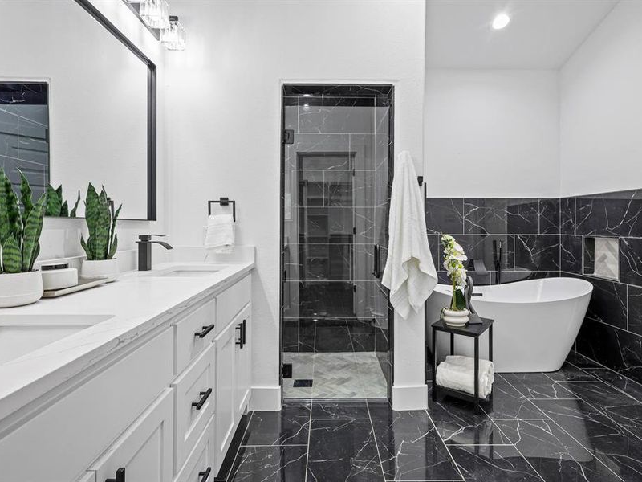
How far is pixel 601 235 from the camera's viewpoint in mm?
2946

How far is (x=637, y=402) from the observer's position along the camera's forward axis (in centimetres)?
231

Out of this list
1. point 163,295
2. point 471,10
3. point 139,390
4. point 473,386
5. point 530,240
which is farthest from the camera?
point 530,240

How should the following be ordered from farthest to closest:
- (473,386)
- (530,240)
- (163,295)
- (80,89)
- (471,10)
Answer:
(530,240) → (471,10) → (473,386) → (80,89) → (163,295)

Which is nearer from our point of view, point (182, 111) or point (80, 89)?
point (80, 89)

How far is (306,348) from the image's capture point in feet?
10.9

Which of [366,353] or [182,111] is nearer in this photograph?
[182,111]

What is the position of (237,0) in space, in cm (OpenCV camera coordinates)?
(-52, -149, 226)

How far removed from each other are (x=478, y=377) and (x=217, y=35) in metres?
2.66

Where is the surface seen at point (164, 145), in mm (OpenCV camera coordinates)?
(-978, -601, 2296)

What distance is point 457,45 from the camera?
3230 millimetres

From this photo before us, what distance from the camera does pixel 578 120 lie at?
3.28m

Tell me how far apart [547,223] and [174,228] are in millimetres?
3388

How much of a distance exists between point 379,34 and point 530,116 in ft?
7.04

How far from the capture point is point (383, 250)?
8.81 ft

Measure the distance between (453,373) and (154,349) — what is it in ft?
6.38

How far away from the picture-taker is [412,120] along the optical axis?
2.26 metres

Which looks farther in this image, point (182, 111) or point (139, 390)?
point (182, 111)

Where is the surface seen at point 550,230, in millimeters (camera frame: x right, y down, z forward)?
(2261, -98, 3532)

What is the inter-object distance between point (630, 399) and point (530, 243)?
1554mm

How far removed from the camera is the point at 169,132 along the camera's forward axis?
7.60ft

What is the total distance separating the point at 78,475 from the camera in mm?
631

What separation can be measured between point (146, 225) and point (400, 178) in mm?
1530
